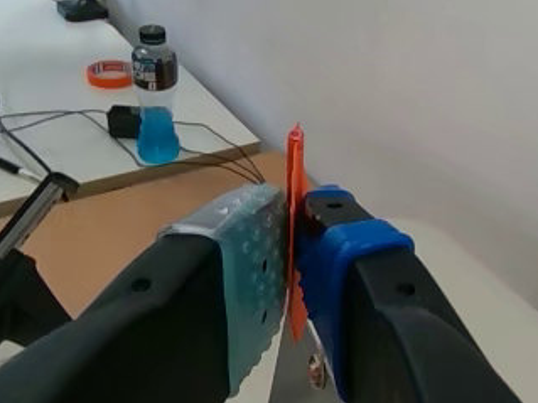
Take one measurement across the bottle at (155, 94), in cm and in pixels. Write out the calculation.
Real size ≈ 22.6 cm
Edges: (154, 25), (157, 162)
Size in pixels = √((157 − 154)² + (162 − 25)²) = 137 px
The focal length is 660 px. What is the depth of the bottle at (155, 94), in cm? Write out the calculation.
Distance = focal length × real size / size in pixels = 660 × 22.6 / 137 = 108.9 cm
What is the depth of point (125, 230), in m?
0.967
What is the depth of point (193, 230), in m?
0.104
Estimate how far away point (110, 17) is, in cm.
164.2
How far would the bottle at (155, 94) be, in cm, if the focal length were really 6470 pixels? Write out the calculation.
Distance = focal length × real size / size in pixels = 6470 × 22.6 / 137 = 1067.3 cm
